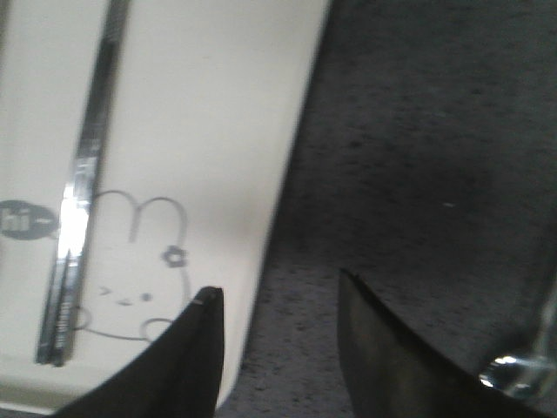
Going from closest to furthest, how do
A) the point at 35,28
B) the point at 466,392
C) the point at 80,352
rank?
the point at 466,392, the point at 35,28, the point at 80,352

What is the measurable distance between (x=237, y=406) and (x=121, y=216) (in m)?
0.110

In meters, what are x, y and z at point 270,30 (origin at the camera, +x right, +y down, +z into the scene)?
(-0.002, -0.073, 0.188)

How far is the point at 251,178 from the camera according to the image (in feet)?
0.647

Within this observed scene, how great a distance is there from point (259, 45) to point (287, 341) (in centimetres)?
14.0

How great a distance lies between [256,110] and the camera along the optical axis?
19.3 centimetres

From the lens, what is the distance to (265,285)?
0.206m

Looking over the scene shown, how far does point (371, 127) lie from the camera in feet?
0.647

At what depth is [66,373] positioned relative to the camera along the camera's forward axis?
20.8 cm

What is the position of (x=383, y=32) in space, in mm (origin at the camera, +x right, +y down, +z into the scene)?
(48, -74, 191)

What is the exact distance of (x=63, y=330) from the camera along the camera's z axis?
205 millimetres

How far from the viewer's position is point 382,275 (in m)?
0.208

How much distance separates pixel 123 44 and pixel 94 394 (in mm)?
159

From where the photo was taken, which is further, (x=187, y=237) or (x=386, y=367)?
(x=187, y=237)

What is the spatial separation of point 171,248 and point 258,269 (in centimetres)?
4.3

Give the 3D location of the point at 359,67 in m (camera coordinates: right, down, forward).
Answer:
(0.037, -0.059, 0.193)

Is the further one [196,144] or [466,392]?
[196,144]

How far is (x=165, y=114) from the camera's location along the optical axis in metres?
0.192

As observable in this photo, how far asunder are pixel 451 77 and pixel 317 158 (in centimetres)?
7.0

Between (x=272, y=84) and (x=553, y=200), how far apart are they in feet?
0.469

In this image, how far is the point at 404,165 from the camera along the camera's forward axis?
20.0 cm

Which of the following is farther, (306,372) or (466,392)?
(306,372)

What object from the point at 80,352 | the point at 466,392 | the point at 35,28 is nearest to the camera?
the point at 466,392
